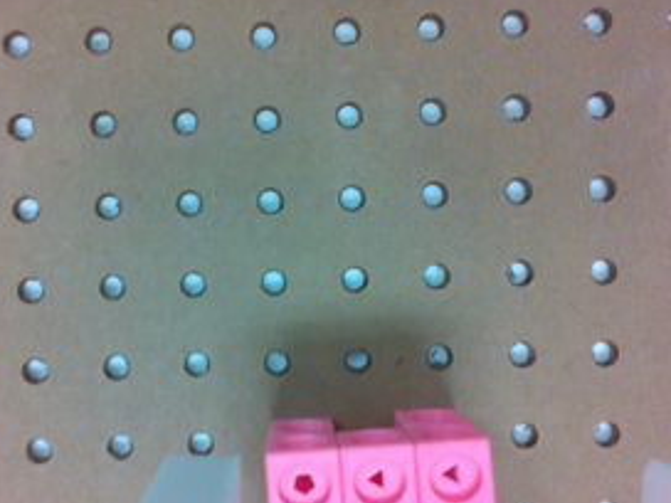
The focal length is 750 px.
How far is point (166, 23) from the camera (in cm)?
23.1
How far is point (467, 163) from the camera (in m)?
0.23
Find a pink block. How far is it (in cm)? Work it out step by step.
Pixel: (376, 457)
Edges: (343, 477), (416, 470)
Apparent size = sqrt((416 - 343)^2 + (477 - 470)^2) = 73 px
Actual size ≈ 1.9 cm
Distance = focal length * actual size / apparent size = 750 * 1.9 / 73 = 19.5 cm
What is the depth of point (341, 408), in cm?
23.5
